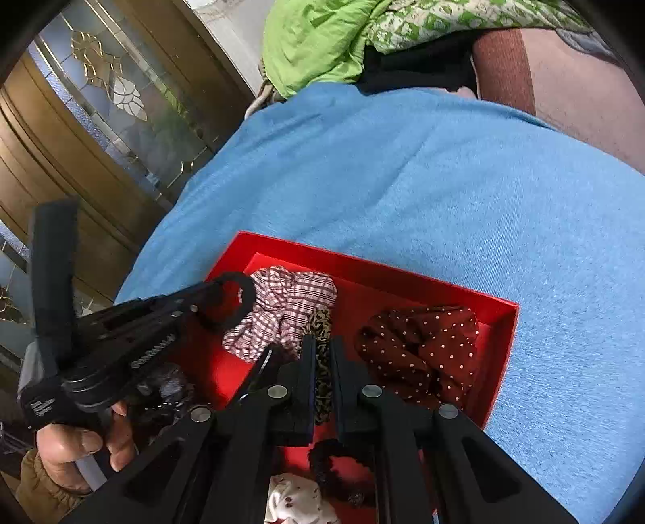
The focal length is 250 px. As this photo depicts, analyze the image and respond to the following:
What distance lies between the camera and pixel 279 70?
0.434 meters

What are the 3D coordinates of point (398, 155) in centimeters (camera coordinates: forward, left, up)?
(25.2, -9.2, 14.0)

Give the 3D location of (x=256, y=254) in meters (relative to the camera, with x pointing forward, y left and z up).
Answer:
(0.246, 0.063, 0.022)

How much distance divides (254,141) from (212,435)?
0.490 meters

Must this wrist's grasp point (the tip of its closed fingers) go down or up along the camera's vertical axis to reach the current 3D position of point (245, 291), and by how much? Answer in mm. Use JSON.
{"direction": "up", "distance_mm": 25}

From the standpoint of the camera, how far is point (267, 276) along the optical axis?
180 mm

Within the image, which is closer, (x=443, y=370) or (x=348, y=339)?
(x=443, y=370)

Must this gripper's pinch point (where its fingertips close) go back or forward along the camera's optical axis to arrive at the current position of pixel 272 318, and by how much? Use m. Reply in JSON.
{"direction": "forward", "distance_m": 0.033}

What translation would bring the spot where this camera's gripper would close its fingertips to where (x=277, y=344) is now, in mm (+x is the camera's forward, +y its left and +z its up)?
(24, 27, -7)

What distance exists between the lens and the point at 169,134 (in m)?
0.667

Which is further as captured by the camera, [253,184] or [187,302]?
[253,184]

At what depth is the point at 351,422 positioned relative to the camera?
64mm

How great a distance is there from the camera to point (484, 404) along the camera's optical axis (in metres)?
0.093

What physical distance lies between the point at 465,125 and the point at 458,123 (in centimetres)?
1.0

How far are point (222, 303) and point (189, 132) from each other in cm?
86.6

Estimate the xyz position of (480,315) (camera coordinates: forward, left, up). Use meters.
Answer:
(0.127, -0.100, -0.024)

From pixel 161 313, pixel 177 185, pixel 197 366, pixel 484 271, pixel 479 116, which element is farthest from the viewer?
pixel 177 185

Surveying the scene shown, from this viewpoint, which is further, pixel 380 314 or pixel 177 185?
pixel 177 185

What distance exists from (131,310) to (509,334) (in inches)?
10.08

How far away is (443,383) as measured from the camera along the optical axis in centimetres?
10.1

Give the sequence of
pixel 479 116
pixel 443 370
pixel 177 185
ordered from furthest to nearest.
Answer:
pixel 177 185 → pixel 479 116 → pixel 443 370

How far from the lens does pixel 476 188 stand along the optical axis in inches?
7.43

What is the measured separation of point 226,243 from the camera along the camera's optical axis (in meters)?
0.287

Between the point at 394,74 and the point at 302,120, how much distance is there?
206mm

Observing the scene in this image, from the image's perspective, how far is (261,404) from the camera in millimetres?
68

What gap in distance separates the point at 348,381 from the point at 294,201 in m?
0.232

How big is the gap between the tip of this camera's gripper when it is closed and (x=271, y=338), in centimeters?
4.3
